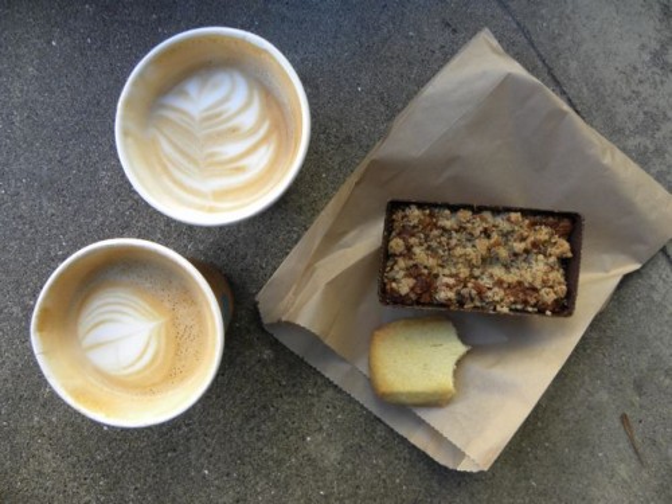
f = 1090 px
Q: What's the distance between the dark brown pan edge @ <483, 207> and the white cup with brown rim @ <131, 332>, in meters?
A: about 0.185 meters
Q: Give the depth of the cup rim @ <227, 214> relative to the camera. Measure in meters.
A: about 0.509 meters
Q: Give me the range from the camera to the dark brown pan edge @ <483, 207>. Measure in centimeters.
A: about 54.4 centimeters
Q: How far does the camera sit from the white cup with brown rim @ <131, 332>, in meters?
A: about 0.533 meters
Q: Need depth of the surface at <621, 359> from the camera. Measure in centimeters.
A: about 58.1 centimeters
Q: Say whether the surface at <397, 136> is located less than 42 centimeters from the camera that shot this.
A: no
